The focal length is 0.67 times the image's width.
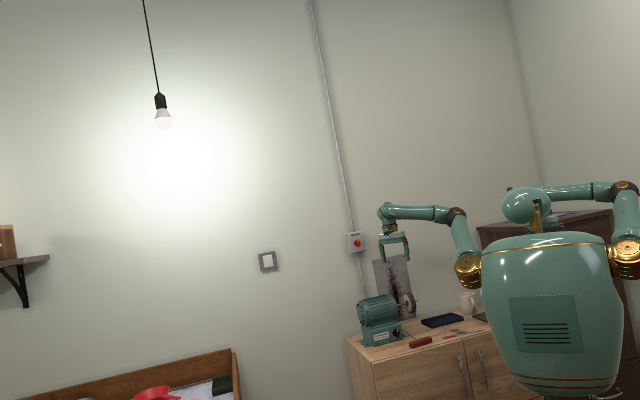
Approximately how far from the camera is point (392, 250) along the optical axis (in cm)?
219.6

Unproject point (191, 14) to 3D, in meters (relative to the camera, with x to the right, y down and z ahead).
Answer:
(-0.618, -0.892, 2.071)

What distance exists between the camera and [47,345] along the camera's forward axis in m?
1.844

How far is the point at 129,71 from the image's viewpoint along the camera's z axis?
1993 millimetres

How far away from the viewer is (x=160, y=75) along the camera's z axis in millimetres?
2021

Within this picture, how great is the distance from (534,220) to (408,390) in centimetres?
82.9

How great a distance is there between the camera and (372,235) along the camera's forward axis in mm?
2180

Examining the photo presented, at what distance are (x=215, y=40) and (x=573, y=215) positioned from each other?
1.881 metres

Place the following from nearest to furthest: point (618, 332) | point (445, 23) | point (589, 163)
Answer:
1. point (618, 332)
2. point (589, 163)
3. point (445, 23)

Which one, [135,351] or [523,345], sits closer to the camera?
[523,345]

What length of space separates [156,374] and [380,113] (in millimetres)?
1630

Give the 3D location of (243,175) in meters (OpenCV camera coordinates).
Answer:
(-0.367, -0.118, 2.067)

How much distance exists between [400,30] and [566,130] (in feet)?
3.266

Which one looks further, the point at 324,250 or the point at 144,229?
the point at 324,250

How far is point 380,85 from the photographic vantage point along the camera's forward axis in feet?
7.373

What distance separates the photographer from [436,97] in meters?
2.309

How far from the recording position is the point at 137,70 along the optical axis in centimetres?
200.1

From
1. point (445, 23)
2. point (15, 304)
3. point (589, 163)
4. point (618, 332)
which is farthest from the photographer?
point (445, 23)

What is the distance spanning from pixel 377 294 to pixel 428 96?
107.6 centimetres

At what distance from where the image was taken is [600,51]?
1.928 m

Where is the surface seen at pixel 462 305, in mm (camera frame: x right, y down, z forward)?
(704, 521, 2128)

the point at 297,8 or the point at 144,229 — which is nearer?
the point at 144,229

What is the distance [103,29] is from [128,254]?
104.0 cm
